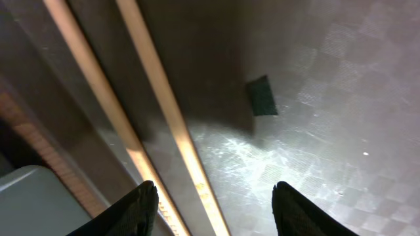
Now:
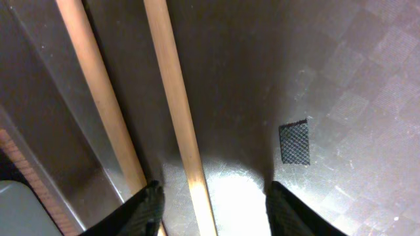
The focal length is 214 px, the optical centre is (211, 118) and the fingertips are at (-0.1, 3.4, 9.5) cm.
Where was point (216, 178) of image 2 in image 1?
[202, 138]
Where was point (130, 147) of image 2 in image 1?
[123, 117]
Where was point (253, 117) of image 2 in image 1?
[222, 80]
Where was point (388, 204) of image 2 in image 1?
[355, 141]
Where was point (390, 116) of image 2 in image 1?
[338, 60]
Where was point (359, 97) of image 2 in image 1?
[307, 47]
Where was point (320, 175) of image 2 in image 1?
[290, 123]
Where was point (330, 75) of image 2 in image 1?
[278, 33]
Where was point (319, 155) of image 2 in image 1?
[285, 105]
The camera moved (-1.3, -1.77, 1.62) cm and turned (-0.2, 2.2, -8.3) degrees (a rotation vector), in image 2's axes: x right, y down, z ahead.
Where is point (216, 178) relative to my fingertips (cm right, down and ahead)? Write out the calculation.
In image 1: (202, 138)
Lens distortion: small
Without the rotation = (202, 138) rotated by (0.2, -2.2, 8.3) degrees = (191, 135)
Parallax in y = 135 − 178 = -43 px
Pixels from centre = 135 − 118 = 17 px
Depth = (focal length × move down − pixels from centre × move ahead) / parallax = (214 × (-1.77) − 17 × 1.62) / (-43) = (-378.78 − 27.54) / (-43) = -406.32 / (-43) = 9.4 cm
Right of the camera = (x − centre x) × depth / focal length = (216 − 211) × 9.4 / 214 = 0.2 cm
Down from the camera = (y − centre y) × depth / focal length = (178 − 118) × 9.4 / 214 = 2.6 cm
From the fingertips = (right, down, depth) − fingertips = (0.2, 2.6, 9.4) − (-0.1, 3.4, 9.5) = (0.3, -0.8, -0.1) cm
Between the fingers? yes
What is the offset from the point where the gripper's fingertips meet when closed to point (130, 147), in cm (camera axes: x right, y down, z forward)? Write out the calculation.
In image 1: (123, 117)
Lens distortion: small
Without the rotation = (123, 117) rotated by (0.2, -2.2, 8.3) degrees = (114, 103)
Parallax in y = 103 − 147 = -44 px
Pixels from centre = 103 − 118 = -15 px
Depth = (focal length × move down − pixels from centre × move ahead) / parallax = (214 × (-1.77) − (-15) × 1.62) / (-44) = (-378.78 − (-24.3)) / (-44) = -354.48 / (-44) = 8.1 cm
Right of the camera = (x − centre x) × depth / focal length = (130 − 211) × 8.1 / 214 = -3.1 cm
Down from the camera = (y − centre y) × depth / focal length = (147 − 118) × 8.1 / 214 = 1.1 cm
From the fingertips = (right, down, depth) − fingertips = (-3.1, 1.1, 8.1) − (-0.1, 3.4, 9.5) = (-3.0, -2.3, -1.4) cm
Between the fingers? no
